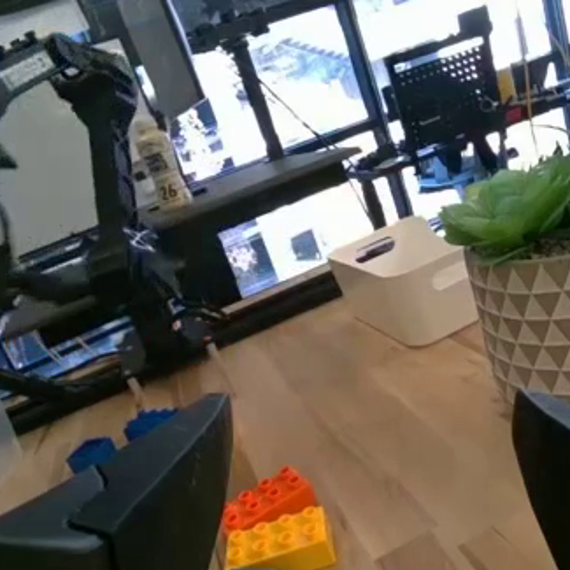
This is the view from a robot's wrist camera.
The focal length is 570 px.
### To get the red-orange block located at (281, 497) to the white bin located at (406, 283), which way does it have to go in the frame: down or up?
up

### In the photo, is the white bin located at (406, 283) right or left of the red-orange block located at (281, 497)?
right

